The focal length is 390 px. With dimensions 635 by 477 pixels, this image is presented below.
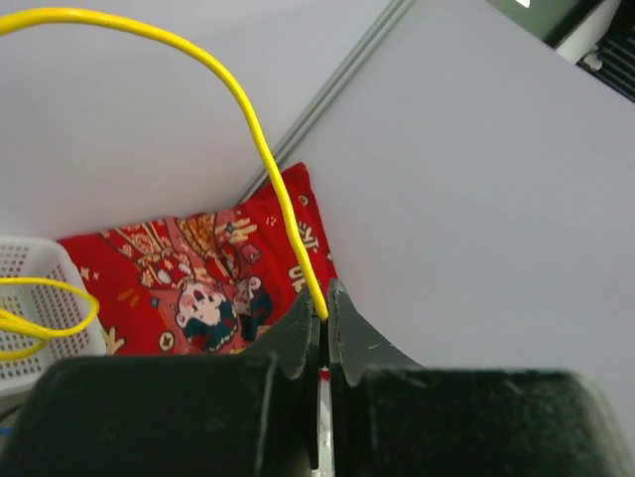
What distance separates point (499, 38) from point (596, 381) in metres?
0.672

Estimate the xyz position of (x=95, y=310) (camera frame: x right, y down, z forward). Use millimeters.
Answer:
(-373, 117, 632)

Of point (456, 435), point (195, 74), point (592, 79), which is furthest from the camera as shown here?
point (592, 79)

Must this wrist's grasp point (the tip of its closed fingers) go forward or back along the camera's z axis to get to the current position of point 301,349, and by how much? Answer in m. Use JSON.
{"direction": "back", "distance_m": 0.067}

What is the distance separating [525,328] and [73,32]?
0.869 m

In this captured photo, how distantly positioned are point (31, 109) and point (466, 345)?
0.842m

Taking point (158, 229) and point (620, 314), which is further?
point (158, 229)

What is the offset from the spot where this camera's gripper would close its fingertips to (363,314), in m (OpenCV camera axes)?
(0.093, 0.154, 0.743)

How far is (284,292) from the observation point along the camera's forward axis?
823 millimetres

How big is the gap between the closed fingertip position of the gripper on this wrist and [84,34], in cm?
54.3

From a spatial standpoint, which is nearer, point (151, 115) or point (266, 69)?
point (151, 115)

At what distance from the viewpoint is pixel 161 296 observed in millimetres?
696

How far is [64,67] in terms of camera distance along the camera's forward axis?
50.9 cm

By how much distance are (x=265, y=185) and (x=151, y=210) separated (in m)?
0.275

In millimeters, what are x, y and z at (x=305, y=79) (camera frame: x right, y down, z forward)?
(-38, -345, 834)

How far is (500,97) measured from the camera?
75.7 cm

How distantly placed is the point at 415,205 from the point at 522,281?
259mm

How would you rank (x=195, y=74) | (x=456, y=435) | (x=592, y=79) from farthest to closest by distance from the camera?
(x=592, y=79), (x=195, y=74), (x=456, y=435)

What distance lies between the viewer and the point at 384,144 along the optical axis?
33.94 inches

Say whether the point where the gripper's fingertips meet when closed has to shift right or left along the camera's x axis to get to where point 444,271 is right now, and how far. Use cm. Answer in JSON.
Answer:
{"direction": "right", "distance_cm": 25.3}

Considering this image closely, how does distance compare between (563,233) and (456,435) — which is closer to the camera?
(456,435)

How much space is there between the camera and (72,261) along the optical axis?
684 mm

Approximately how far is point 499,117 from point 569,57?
250.1 cm

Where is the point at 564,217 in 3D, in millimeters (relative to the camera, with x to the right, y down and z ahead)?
(448, -41, 713)

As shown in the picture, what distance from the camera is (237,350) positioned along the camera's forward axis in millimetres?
841

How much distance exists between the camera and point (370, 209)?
34.68 inches

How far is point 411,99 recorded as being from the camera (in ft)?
2.737
